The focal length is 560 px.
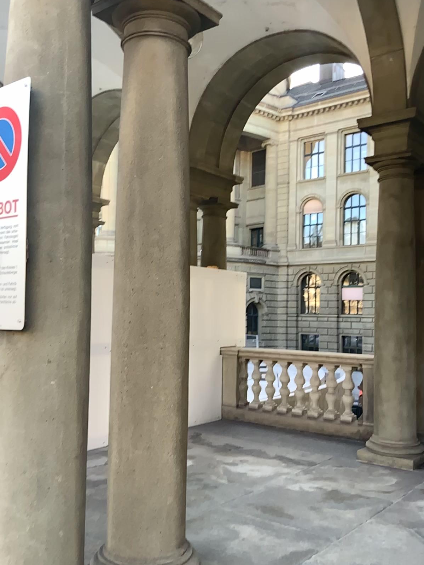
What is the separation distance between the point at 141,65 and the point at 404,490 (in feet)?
12.4

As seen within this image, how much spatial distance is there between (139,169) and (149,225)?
30 cm

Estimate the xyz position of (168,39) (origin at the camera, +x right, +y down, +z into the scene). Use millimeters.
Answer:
(-227, -1270, 2965)

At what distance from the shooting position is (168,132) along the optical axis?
9.52ft

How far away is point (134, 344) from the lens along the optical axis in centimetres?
290

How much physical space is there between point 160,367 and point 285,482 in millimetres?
2393

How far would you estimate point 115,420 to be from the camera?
9.54 feet

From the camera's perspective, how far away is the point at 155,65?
9.64 feet

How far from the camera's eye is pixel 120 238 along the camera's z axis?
300 centimetres

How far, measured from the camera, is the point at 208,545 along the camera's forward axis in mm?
3407

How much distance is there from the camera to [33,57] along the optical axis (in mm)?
2420

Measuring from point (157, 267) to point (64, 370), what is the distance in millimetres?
751

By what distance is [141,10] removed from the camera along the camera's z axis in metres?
2.92

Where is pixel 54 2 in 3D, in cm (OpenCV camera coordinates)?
(-67, -119, 243)

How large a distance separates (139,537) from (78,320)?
120cm

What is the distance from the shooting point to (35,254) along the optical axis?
2346mm

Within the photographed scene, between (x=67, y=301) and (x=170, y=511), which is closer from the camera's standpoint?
(x=67, y=301)

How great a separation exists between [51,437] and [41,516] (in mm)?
317

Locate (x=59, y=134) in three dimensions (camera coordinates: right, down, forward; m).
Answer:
(-0.64, -0.62, 2.39)
